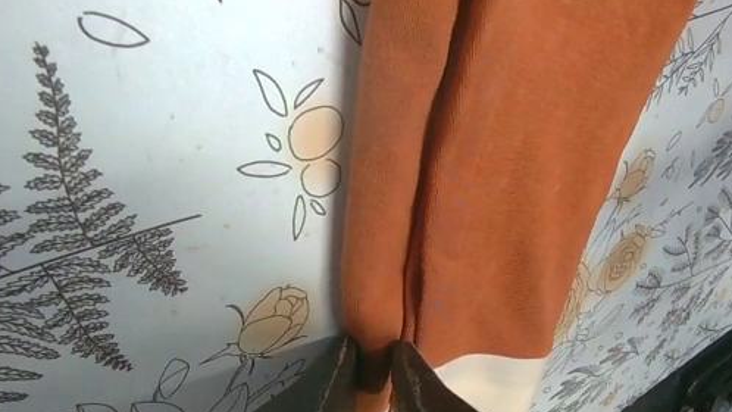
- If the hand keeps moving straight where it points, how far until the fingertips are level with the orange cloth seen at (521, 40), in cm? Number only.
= 4
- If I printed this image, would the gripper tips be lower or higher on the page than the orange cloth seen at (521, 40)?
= lower
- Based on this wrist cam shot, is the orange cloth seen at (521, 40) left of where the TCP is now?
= no
